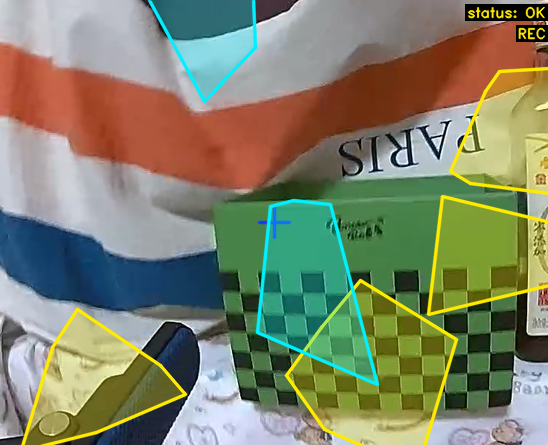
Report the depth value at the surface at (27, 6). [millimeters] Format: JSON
{"estimate_mm": 345}
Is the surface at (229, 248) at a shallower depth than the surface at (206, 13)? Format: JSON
{"estimate": true}
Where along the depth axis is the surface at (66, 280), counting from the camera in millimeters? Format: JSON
{"estimate_mm": 361}
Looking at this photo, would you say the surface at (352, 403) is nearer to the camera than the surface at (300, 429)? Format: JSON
{"estimate": true}
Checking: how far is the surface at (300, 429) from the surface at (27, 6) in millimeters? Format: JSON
{"estimate_mm": 424}
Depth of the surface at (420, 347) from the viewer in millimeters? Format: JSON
{"estimate_mm": 244}
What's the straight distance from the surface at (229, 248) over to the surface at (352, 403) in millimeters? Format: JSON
{"estimate_mm": 122}
